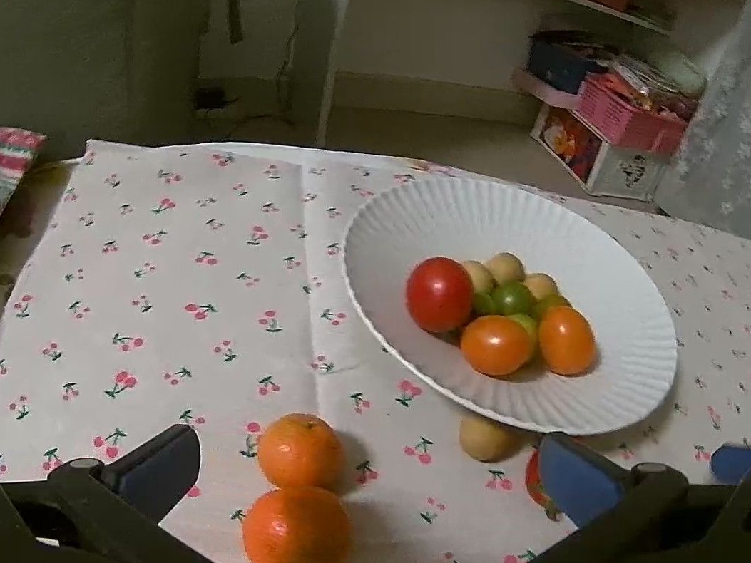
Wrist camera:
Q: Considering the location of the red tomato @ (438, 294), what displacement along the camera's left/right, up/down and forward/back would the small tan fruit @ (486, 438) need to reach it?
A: 23 millimetres to the left / 70 millimetres up / 16 millimetres forward
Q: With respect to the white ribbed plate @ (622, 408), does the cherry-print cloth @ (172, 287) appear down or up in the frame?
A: up
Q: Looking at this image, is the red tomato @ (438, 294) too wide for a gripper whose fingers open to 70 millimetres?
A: no
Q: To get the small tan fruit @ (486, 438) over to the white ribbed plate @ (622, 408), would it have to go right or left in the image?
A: right
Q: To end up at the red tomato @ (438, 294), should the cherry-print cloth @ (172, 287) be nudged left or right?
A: right
